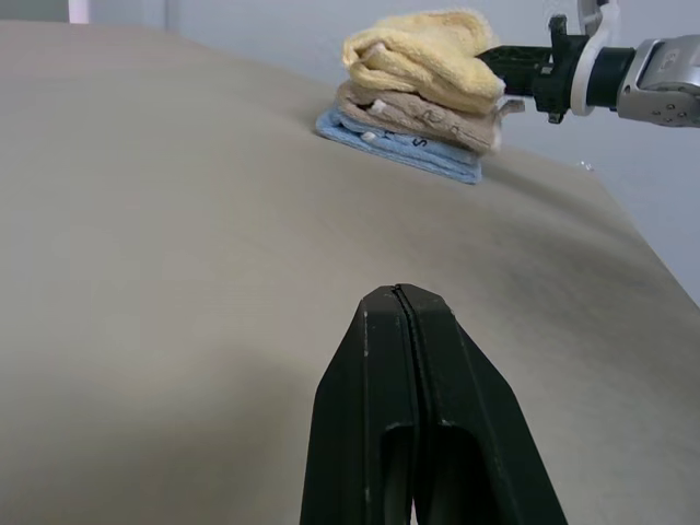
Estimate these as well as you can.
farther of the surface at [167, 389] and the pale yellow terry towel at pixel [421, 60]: pale yellow terry towel at pixel [421, 60]
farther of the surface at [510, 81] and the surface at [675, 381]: surface at [510, 81]
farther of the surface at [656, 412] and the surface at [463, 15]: surface at [463, 15]
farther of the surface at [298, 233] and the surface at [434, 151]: surface at [434, 151]
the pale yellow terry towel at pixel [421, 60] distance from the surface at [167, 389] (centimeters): 33
